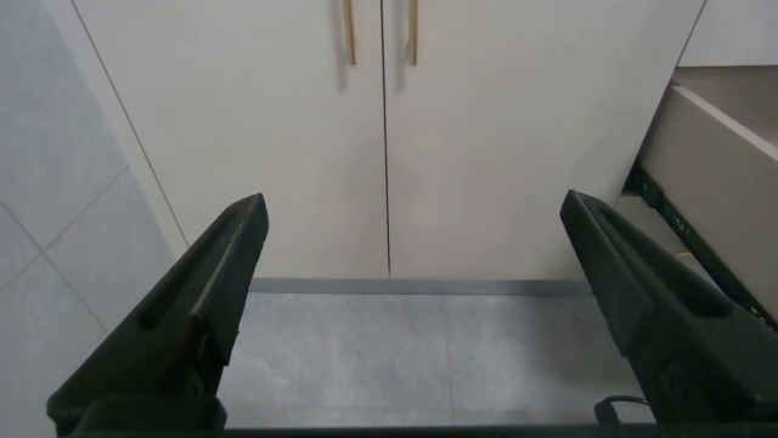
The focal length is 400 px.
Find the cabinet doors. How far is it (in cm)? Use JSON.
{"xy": [389, 122], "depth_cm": 62.5}
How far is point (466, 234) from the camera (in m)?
0.779
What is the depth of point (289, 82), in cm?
58.3
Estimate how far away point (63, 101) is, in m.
0.549
